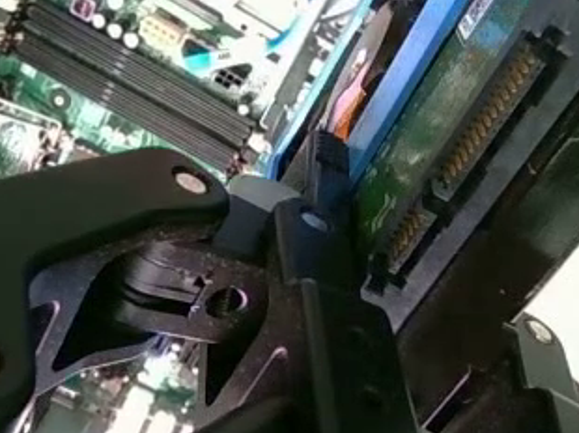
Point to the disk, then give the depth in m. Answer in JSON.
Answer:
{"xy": [471, 103], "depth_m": 0.117}

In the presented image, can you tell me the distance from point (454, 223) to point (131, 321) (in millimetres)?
52

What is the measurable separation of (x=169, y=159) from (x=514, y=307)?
0.061 m

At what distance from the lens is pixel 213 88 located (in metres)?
0.401

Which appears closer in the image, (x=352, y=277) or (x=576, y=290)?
(x=352, y=277)

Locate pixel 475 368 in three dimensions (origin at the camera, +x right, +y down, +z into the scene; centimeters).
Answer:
(3.2, 2.7, 12.6)

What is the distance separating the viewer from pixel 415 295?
0.123 metres

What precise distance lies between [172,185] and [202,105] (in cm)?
30.3

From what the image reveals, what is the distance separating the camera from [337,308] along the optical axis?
3.65 inches

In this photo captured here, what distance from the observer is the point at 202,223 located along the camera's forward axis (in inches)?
4.25

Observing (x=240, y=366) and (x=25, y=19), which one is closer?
(x=240, y=366)

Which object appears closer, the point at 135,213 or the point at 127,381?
the point at 135,213

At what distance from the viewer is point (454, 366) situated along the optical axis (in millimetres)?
126

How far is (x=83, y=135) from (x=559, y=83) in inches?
14.25

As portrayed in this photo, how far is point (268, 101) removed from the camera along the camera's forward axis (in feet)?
1.319

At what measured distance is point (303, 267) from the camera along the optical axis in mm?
107

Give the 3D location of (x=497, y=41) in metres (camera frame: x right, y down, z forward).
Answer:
(0.033, -0.027, 0.115)

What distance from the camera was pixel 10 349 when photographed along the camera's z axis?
0.071 meters
